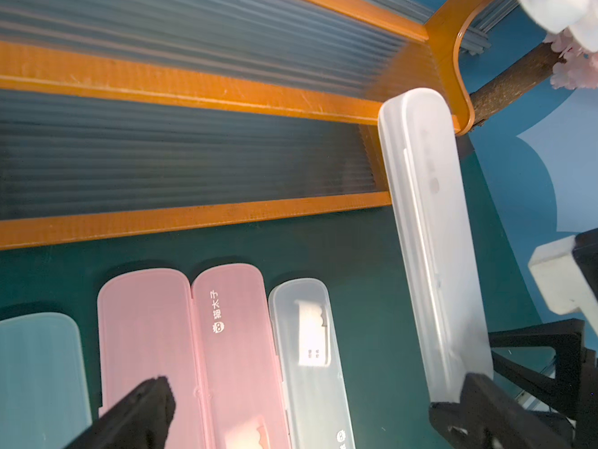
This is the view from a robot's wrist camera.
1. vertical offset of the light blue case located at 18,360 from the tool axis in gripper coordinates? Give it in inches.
Down: 3.9 inches.
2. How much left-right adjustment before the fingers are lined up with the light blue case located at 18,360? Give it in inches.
Left: 8.4 inches.
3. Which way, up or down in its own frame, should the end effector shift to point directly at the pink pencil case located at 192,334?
Down.
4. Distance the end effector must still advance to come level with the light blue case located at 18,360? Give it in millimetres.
84 millimetres.
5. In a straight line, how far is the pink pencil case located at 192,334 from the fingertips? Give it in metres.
0.225 metres.
